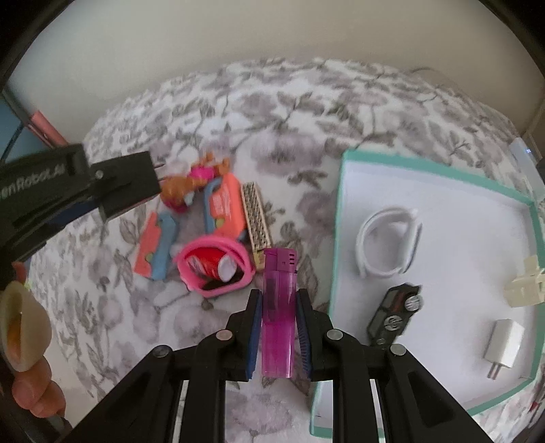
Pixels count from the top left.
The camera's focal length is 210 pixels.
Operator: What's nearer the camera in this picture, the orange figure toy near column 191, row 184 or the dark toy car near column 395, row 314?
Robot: the dark toy car
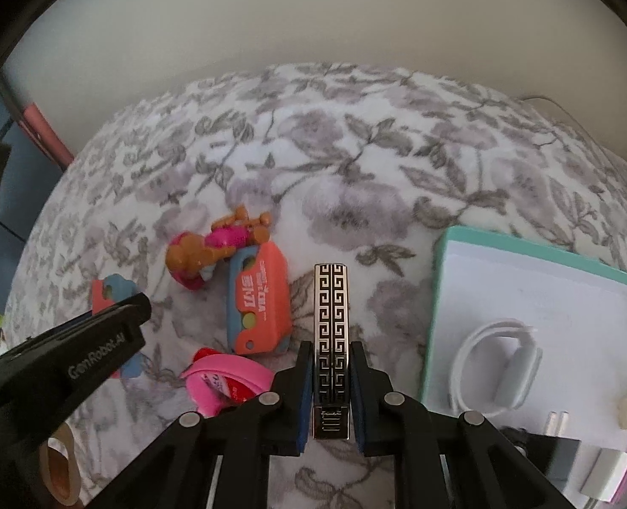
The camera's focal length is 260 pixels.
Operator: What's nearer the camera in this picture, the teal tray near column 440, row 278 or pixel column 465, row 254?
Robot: the teal tray near column 440, row 278
